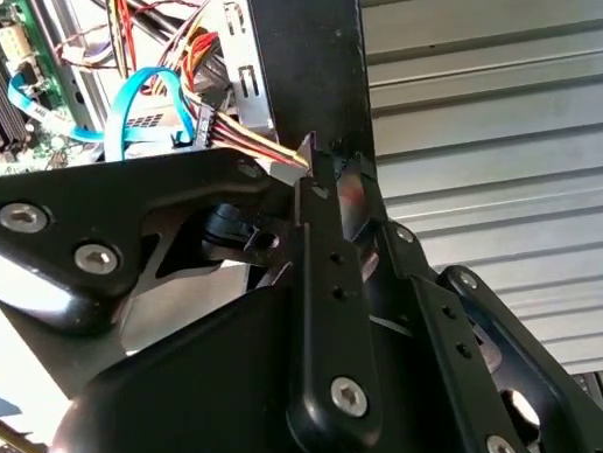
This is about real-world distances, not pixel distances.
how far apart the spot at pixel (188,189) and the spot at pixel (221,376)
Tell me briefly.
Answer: approx 4 cm
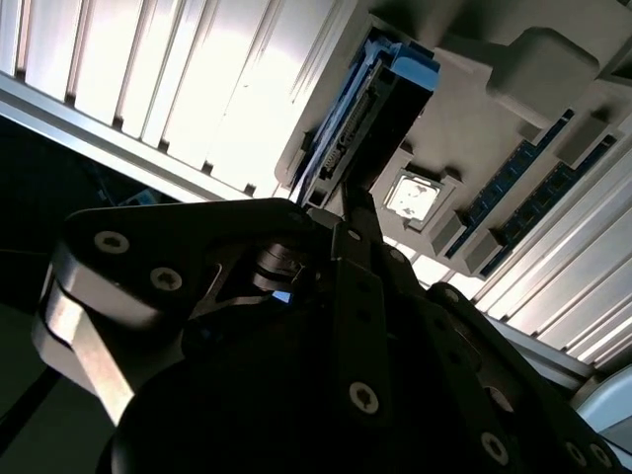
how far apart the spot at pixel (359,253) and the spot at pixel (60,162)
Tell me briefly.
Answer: approx 141 cm
